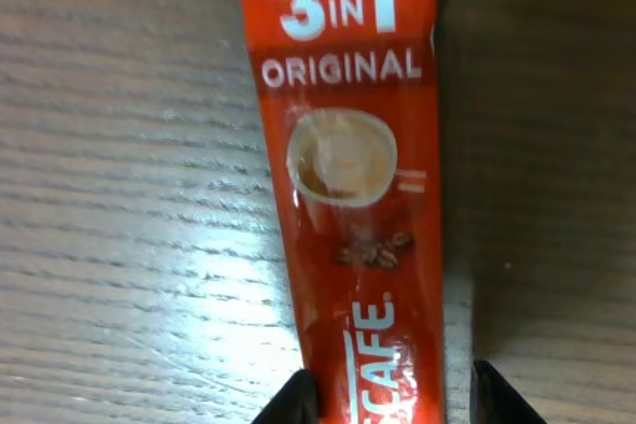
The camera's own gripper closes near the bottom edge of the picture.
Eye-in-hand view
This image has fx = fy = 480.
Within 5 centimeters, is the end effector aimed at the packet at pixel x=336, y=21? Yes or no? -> No.
